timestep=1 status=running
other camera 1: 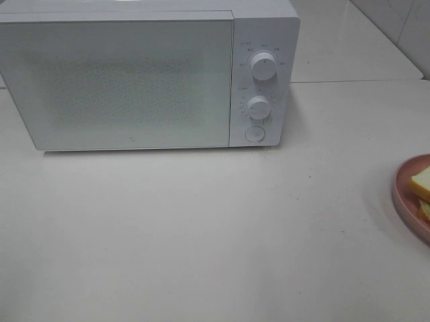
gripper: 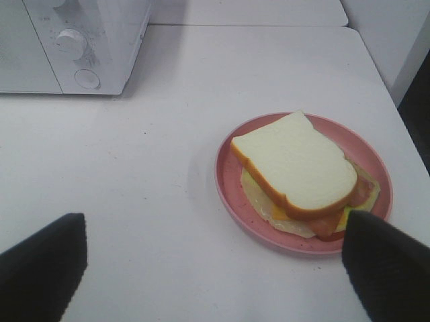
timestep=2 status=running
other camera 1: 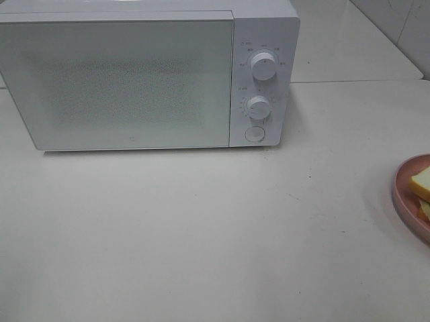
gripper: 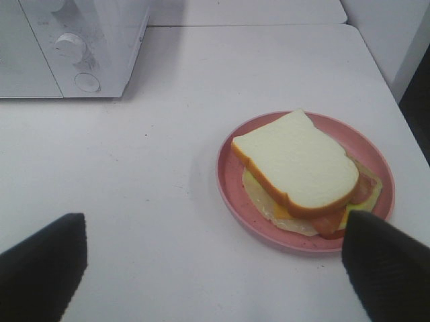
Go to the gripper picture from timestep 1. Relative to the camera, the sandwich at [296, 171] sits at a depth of 374 millimetres.
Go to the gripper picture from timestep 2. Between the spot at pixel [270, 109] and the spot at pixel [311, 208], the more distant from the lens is the spot at pixel [270, 109].
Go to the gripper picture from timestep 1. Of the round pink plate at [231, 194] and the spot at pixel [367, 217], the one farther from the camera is the round pink plate at [231, 194].
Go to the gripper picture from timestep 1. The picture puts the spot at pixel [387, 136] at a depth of 492 millimetres.
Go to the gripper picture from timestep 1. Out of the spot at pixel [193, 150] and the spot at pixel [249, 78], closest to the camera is the spot at pixel [193, 150].
